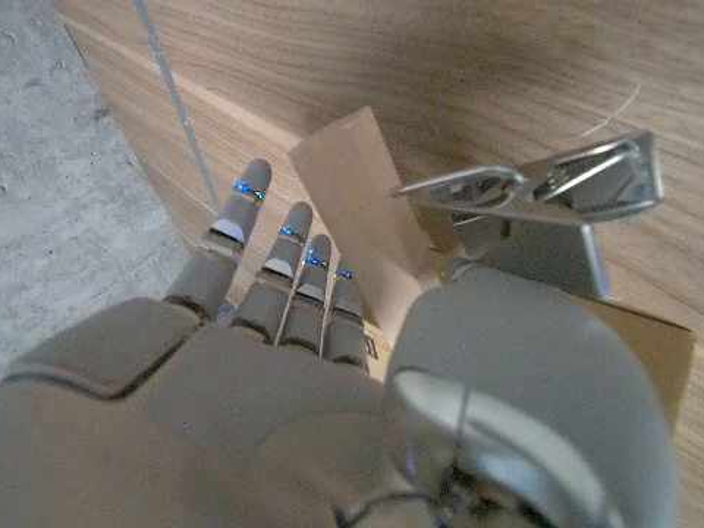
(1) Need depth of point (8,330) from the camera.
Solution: It's 0.453 meters away.
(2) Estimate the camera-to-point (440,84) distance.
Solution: It's about 0.146 meters away.
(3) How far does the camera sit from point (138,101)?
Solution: Close to 0.359 meters.
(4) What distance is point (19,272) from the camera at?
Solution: Depth: 0.434 meters.
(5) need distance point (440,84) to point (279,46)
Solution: I'd say 0.099 meters.
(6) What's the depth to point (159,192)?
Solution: It's 0.547 meters away.
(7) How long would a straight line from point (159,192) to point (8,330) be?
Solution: Roughly 0.304 meters in a straight line.
